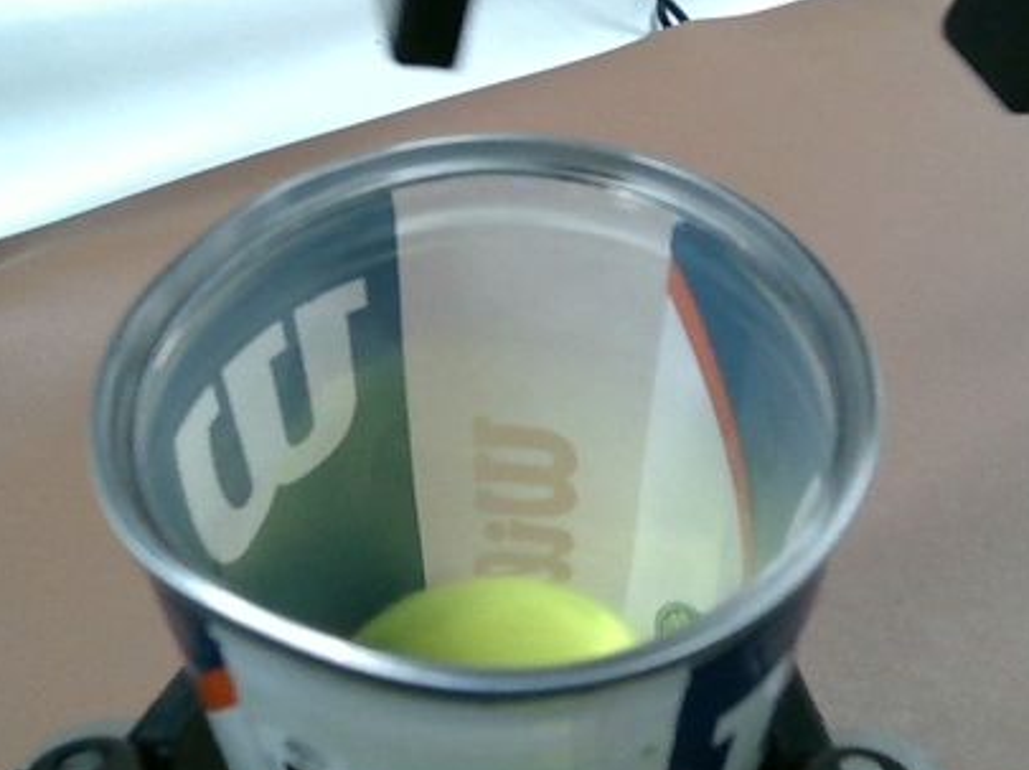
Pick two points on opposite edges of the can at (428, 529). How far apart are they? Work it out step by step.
Real size ≈ 7.0 cm
Edges: (113, 529), (844, 529)
Size in the image = 844 - 113 = 731 px
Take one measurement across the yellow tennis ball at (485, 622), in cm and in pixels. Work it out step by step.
Real size ≈ 4.5 cm
Edges: (369, 622), (623, 622)
Size in the image = 623 - 369 = 254 px
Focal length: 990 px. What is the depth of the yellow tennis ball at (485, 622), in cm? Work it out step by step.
Distance = focal length · real size / size in the image = 990 · 4.5 / 254 = 17.5 cm
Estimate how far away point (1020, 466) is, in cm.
36.5
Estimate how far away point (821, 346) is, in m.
0.12
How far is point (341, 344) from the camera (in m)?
0.14
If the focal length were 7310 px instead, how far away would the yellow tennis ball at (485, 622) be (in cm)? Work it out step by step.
Distance = focal length · real size / size in the image = 7310 · 4.5 / 254 = 129.5 cm
